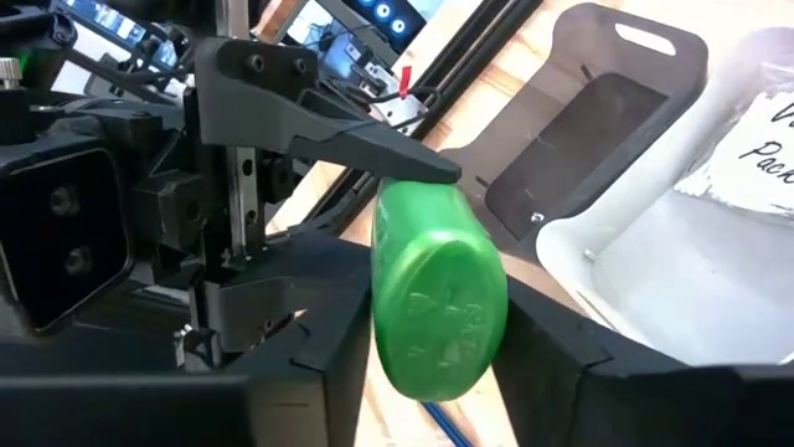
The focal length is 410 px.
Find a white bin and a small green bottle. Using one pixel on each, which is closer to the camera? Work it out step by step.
White bin: pixel (660, 258), depth: about 29.7 cm
Small green bottle: pixel (439, 278), depth: about 7.7 cm
Comparison: 7.7 < 29.7
Closer to the camera: small green bottle
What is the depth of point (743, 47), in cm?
24.5
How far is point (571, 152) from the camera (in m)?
0.380
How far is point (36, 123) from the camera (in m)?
0.112
